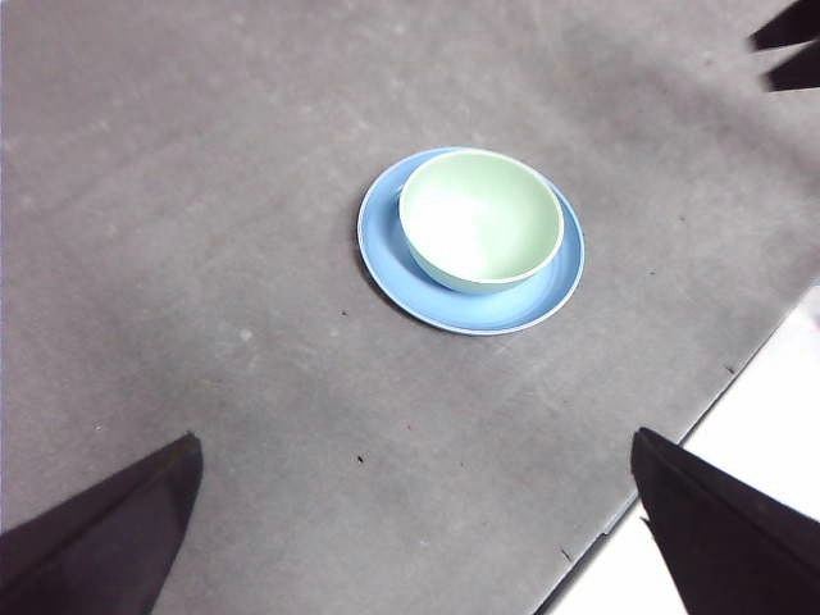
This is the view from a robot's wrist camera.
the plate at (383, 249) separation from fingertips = 39.4 centimetres
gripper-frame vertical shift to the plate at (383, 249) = 5.8 centimetres down
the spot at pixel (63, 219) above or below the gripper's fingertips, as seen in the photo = above
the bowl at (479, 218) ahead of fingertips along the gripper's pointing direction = 43.8 centimetres
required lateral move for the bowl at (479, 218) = right
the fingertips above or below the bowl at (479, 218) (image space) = below
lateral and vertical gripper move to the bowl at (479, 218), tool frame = 5.6 centimetres right / 4.1 centimetres down
